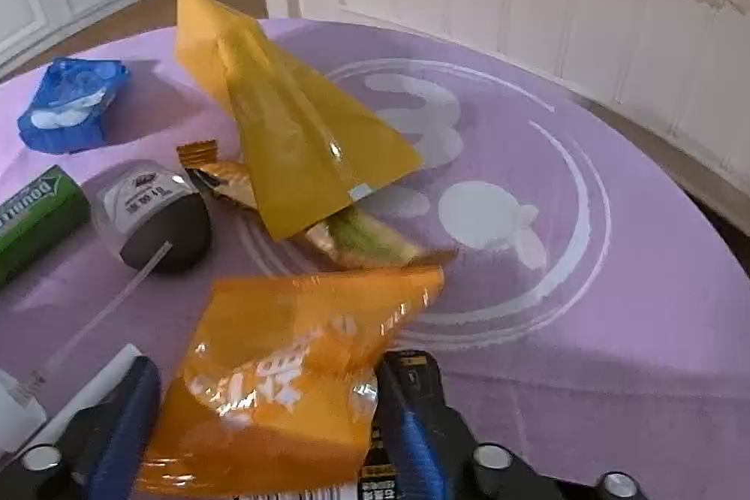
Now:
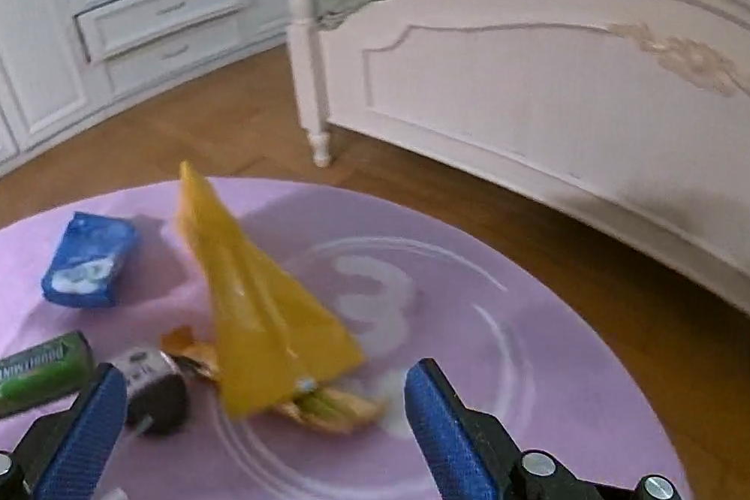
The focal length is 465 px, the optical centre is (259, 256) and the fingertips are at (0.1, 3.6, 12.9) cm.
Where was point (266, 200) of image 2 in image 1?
[275, 33]
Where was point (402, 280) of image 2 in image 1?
[444, 96]
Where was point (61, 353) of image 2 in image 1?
[48, 186]
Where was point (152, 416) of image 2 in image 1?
[171, 242]
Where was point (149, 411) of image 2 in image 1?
[166, 240]
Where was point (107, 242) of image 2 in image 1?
[94, 84]
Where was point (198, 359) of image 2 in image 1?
[222, 177]
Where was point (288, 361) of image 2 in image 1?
[336, 168]
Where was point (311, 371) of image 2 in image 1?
[365, 179]
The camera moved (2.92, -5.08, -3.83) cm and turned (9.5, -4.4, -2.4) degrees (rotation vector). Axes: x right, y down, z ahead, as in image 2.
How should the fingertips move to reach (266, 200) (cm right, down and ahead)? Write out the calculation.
Same point in image 1: (275, 33)
Lens distortion: too large to triangulate
Estimated depth ≈ 31.0 cm
Right of the camera = (x - centre x) × depth / focal length = (266 - 259) × 31.0 / 465 = 0.5 cm
Down from the camera = (y - centre y) × depth / focal length = (200 - 256) × 31.0 / 465 = -3.7 cm
From the fingertips = (right, down, depth) - fingertips = (0.5, -3.7, 31.0) - (0.1, 3.6, 12.9) = (0.4, -7.3, 18.1) cm
Would the fingertips close on that exact spot? no
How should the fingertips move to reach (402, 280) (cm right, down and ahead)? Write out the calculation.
Same point in image 1: (444, 96)
Lens distortion: too large to triangulate
Estimated depth ≈ 23.8 cm
Right of the camera ≈ 7.6 cm
Down from the camera ≈ 1.3 cm
From the fingertips = (right, down, depth) - fingertips = (7.6, 1.3, 23.8) - (0.1, 3.6, 12.9) = (7.5, -2.3, 10.9) cm
Would the fingertips close on that exact spot? no
